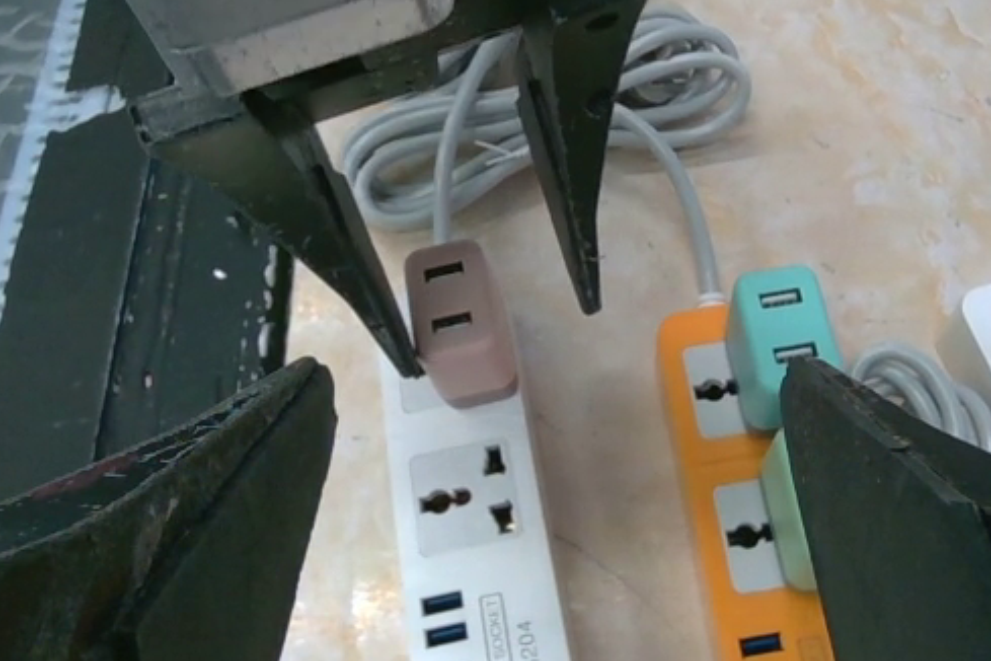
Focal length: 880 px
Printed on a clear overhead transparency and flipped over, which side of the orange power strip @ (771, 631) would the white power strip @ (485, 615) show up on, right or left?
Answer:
Right
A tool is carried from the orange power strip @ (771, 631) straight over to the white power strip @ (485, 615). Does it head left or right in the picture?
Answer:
Left
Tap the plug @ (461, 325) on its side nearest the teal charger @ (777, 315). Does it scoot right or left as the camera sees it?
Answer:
Left
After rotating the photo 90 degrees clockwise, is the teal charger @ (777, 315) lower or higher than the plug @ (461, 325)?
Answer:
Lower
